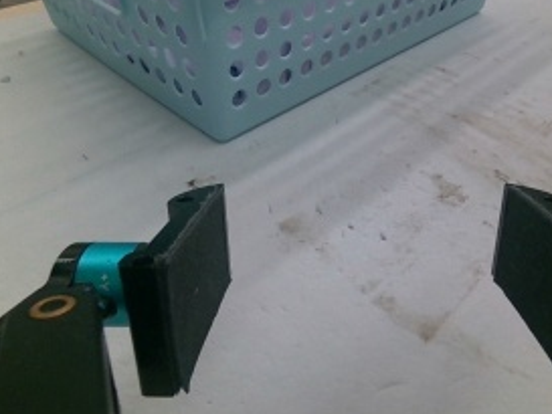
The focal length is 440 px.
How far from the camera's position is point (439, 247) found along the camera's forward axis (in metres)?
0.170

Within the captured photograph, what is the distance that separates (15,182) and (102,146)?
0.040 metres

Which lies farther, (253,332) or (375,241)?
(375,241)

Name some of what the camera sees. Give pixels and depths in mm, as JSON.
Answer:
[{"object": "basket", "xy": [267, 37], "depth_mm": 204}]

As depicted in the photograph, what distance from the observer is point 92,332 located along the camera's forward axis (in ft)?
0.213

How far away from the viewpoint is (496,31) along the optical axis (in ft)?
1.085

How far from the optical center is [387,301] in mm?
153

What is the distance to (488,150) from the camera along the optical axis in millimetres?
216

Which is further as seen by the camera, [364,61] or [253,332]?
[364,61]

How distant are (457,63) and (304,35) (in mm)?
132

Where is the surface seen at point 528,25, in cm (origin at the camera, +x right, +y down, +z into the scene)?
(20.9, -15.1, 34.1)

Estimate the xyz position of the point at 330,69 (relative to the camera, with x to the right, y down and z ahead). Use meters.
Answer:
(0.032, -0.078, 0.248)

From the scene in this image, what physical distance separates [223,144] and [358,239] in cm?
8.8

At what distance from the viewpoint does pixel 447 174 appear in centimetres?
20.2

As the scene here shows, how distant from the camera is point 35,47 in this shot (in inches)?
11.98

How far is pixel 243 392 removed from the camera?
131 mm

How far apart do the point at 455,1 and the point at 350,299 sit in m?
0.260

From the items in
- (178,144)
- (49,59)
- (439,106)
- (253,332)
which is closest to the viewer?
(253,332)
